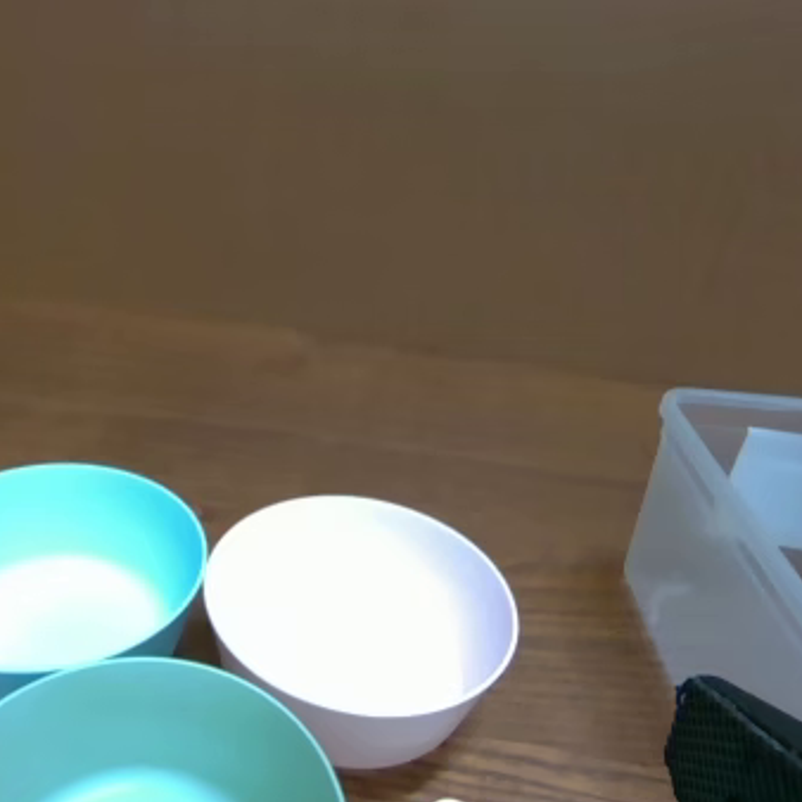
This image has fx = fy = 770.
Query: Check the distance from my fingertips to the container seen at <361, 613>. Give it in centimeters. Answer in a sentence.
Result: The distance separating the container seen at <361, 613> from the fingertips is 25.3 centimeters.
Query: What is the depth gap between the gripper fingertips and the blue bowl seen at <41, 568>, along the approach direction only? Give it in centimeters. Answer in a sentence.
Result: Ignoring sideways offset, the blue bowl seen at <41, 568> is ahead of the fingertips along the gripper's axis by 21.3 centimeters.
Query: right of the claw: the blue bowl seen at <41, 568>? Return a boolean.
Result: False
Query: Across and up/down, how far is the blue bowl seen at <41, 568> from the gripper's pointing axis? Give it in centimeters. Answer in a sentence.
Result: The sideways and vertical offset from the gripper's axis to the blue bowl seen at <41, 568> is 11.6 centimeters left and 13.7 centimeters down.
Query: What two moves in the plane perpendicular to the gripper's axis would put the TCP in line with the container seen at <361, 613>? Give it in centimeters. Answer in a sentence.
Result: To line the gripper up with the container seen at <361, 613> in its own frame, it should move 2.8 centimeters right and 15.1 centimeters down.
